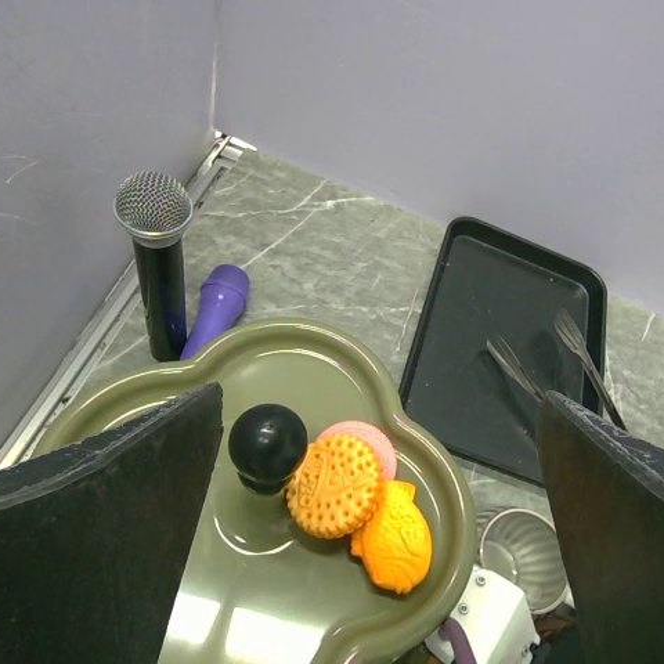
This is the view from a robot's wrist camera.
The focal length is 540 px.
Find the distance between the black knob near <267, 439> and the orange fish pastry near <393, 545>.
8.7 centimeters

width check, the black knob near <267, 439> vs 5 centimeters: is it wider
No

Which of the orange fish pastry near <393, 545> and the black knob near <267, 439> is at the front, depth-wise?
The black knob

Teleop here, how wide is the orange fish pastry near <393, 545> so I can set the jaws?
3.2 centimeters

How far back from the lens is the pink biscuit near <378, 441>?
27.8 centimeters

